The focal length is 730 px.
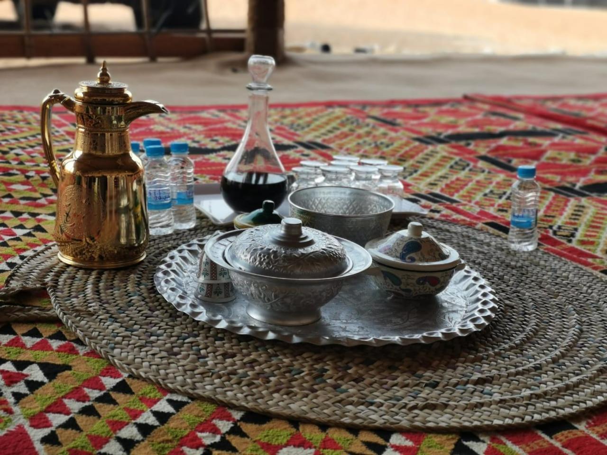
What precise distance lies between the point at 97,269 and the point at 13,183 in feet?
2.23

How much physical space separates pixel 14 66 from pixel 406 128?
6.47ft

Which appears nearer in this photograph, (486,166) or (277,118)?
(486,166)

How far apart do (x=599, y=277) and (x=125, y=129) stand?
806mm

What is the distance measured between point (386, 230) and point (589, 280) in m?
0.36

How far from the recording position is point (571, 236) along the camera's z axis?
4.97 feet

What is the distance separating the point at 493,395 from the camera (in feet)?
2.63

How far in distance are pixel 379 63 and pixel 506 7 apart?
4957 millimetres

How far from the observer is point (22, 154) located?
1.86 metres

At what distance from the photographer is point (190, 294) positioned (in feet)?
3.18

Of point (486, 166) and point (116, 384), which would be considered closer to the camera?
point (116, 384)

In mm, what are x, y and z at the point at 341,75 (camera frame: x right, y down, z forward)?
(196, -782, 3729)

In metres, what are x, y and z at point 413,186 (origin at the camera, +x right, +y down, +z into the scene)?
(0.28, -0.10, 1.86)

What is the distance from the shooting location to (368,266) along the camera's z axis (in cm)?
89

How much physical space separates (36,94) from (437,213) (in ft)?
6.00

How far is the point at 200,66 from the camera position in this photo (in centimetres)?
373

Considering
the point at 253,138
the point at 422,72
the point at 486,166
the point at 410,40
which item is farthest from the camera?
the point at 410,40

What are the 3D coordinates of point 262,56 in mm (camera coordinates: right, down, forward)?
(-73, -300, 1276)

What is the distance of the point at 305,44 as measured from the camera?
4.96 m

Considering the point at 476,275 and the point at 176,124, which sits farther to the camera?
the point at 176,124

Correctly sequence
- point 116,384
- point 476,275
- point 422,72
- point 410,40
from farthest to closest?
point 410,40 → point 422,72 → point 476,275 → point 116,384

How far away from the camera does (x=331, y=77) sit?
3666 millimetres

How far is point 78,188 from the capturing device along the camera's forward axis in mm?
1051
